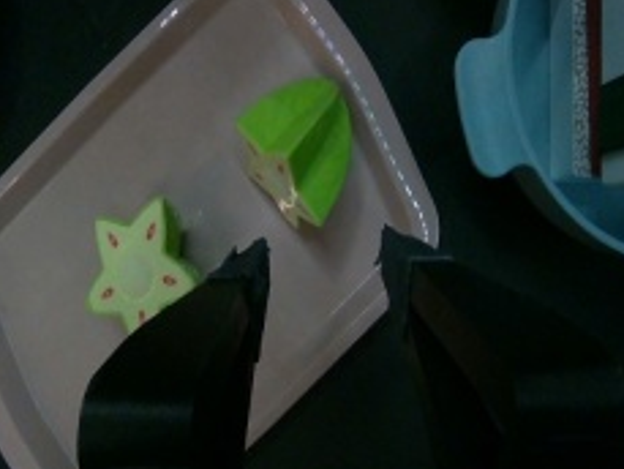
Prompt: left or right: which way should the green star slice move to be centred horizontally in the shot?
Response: Right

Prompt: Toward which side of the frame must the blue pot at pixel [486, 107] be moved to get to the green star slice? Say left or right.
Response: Left

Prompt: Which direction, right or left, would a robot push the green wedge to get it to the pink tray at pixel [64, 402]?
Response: Left

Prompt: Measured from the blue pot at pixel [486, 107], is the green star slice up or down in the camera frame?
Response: Down

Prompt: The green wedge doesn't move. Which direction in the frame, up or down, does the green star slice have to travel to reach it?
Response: Up

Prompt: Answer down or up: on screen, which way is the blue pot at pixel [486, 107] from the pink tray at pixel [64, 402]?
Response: Up

